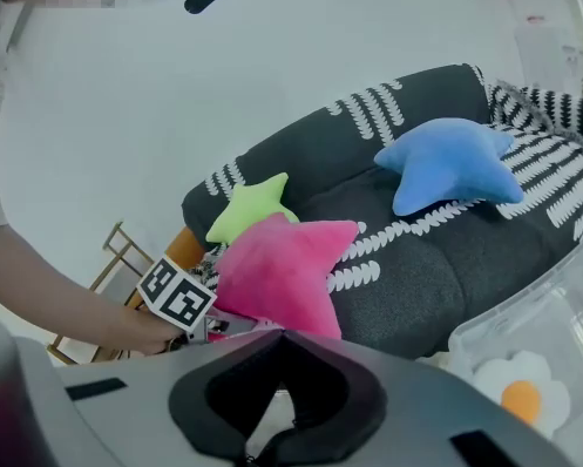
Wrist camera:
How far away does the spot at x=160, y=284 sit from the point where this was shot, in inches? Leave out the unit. 7.5
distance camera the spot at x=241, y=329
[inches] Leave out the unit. 10.2
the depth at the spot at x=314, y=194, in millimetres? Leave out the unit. 688
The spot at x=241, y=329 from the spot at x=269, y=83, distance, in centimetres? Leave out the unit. 79.5
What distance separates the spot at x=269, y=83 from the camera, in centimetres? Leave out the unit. 57.8
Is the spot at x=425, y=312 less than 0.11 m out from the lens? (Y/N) N
